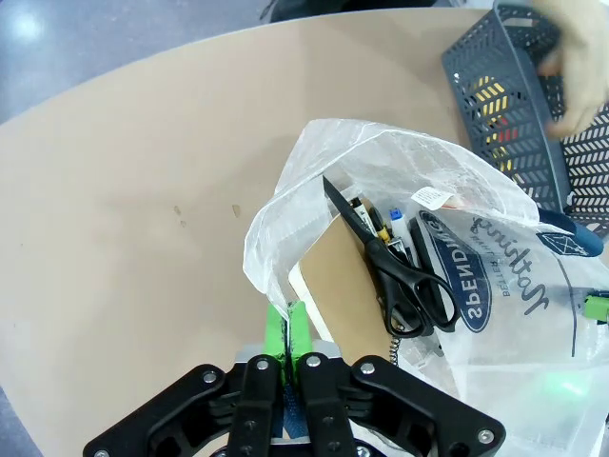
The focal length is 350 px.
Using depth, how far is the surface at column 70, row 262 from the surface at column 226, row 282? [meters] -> about 0.171 m
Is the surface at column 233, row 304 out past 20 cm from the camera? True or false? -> true
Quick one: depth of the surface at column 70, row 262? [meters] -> about 0.302 m
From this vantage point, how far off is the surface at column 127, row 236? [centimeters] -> about 31.6 cm
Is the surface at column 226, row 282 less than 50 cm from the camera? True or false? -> true
